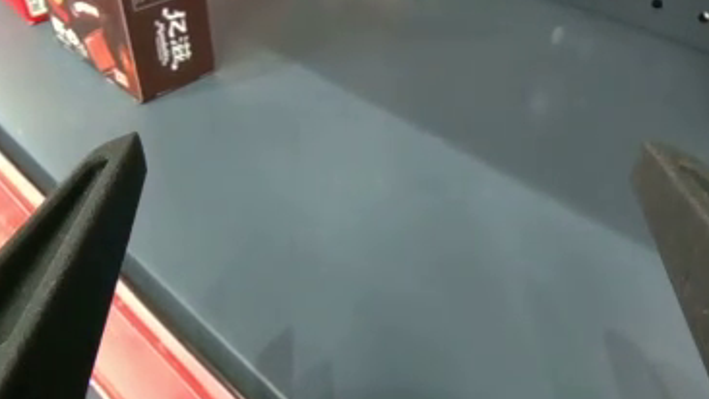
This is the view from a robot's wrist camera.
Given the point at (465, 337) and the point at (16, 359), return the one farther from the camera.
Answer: The point at (465, 337).
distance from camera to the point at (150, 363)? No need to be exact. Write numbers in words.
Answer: Twenty-two centimetres.
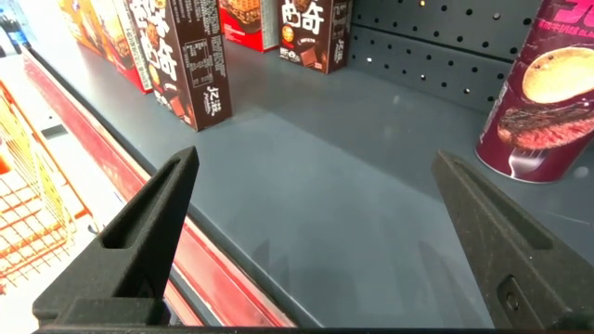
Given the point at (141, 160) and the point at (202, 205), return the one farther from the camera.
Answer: The point at (141, 160).
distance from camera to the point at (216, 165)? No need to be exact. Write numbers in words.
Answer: Twenty-seven centimetres.
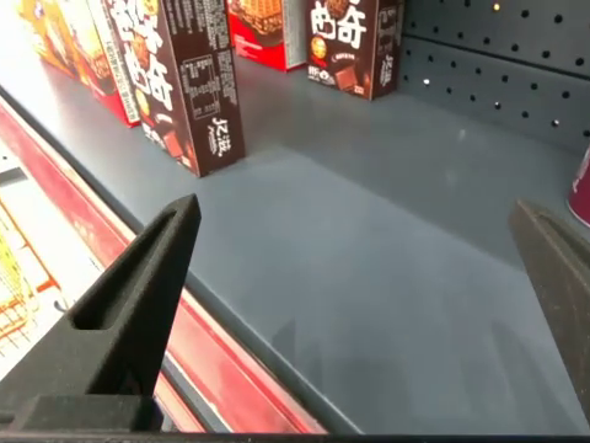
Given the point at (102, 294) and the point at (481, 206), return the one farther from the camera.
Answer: The point at (481, 206).
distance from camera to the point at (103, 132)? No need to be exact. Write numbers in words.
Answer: Thirty-eight centimetres.
